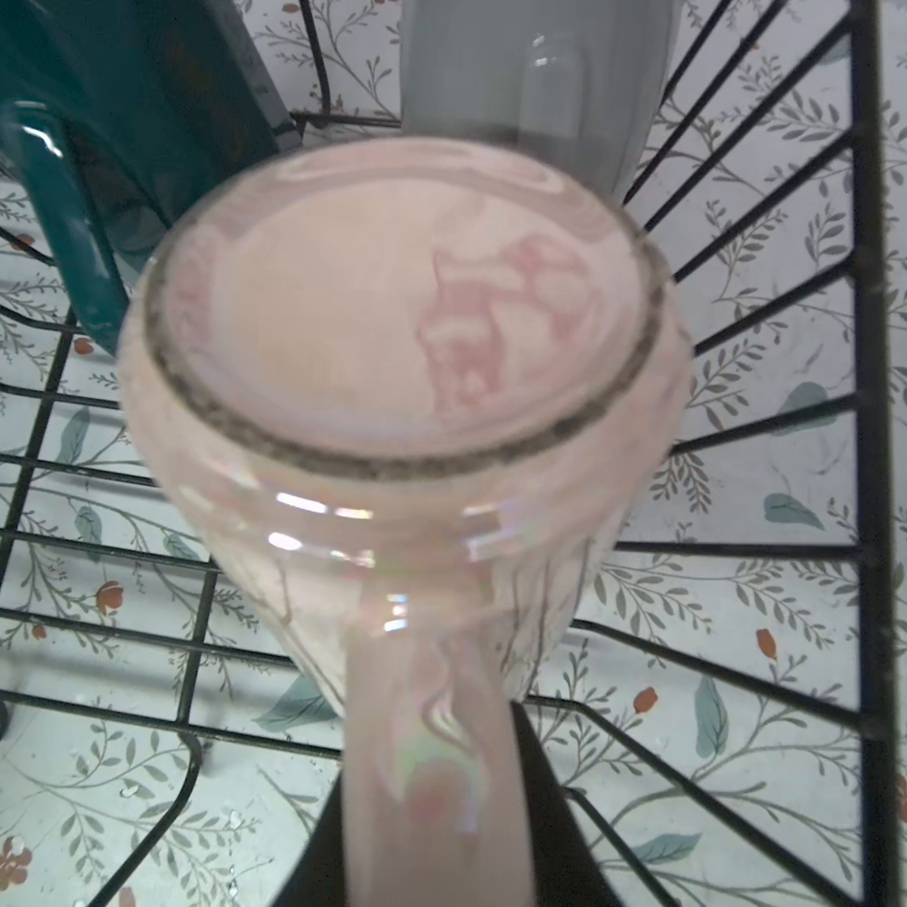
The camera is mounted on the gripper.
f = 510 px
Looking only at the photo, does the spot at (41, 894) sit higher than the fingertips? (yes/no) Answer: No.
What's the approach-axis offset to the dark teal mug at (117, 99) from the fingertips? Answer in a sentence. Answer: The axial distance from the jaws to the dark teal mug at (117, 99) is 8.5 cm.
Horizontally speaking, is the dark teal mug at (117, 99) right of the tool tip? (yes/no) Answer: No.
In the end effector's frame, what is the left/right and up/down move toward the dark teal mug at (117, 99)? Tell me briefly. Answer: Shift 8.3 cm left and 10.3 cm up.
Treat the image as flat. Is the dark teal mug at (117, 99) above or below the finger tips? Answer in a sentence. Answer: In the image, the dark teal mug at (117, 99) is above the finger tips.
